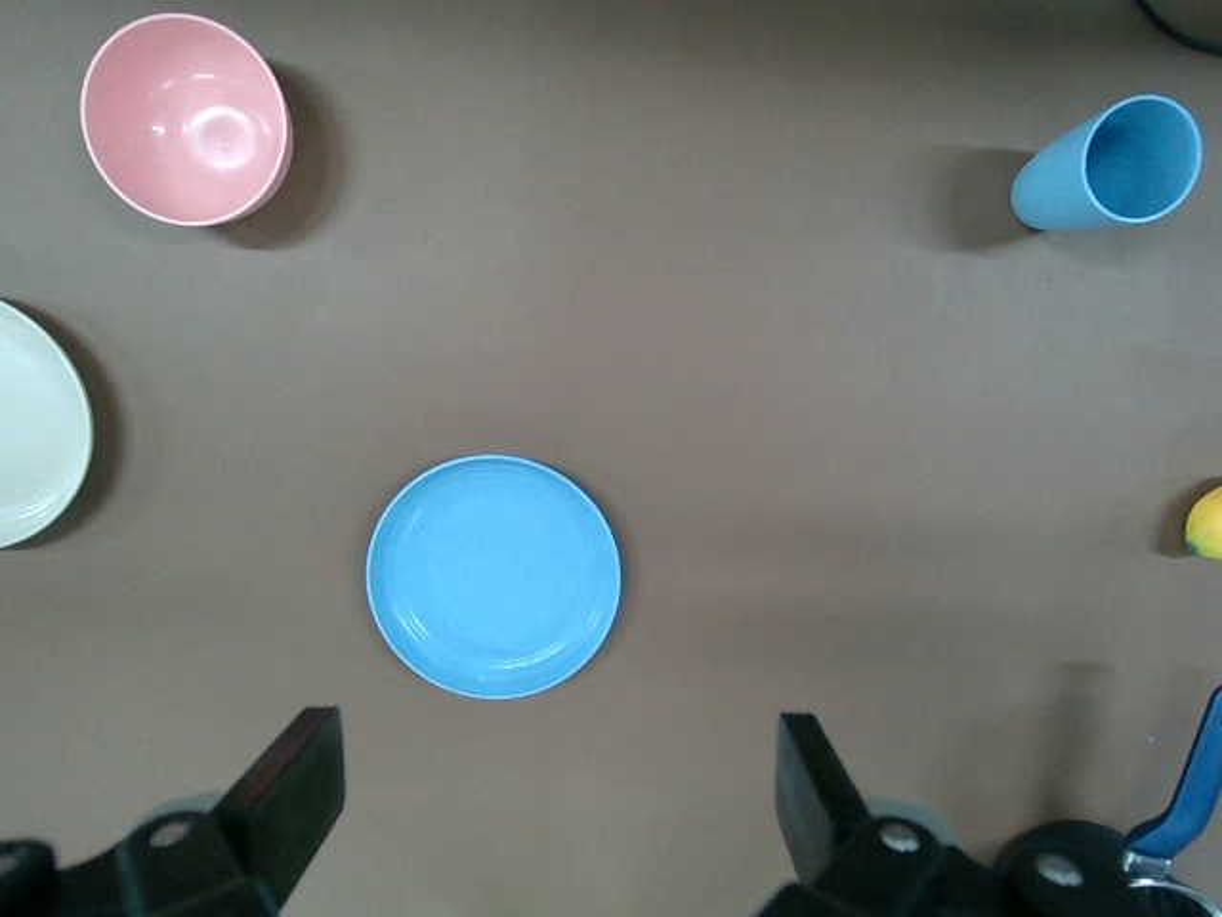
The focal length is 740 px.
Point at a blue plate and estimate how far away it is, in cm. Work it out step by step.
Location: (493, 558)
Edges: (367, 576), (619, 576)
Size in pixels = 619 - 367 = 252 px
True size ~ 19.9 cm
Distance from the camera = focal length * true size / size in pixels = 740 * 19.9 / 252 = 58.4 cm
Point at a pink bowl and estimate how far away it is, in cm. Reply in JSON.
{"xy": [184, 113], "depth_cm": 52.4}
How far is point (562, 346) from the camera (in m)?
0.575
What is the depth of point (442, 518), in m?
0.589
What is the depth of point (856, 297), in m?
0.575
